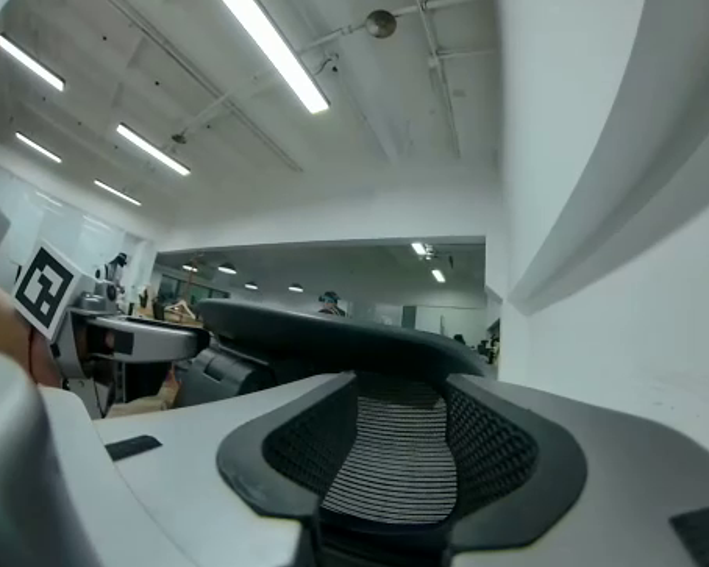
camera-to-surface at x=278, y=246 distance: 11.6 feet.
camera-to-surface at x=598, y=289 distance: 1.6 feet.
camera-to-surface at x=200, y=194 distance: 17.2 feet.
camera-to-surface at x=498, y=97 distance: 4.3 feet.
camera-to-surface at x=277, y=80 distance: 6.5 feet.
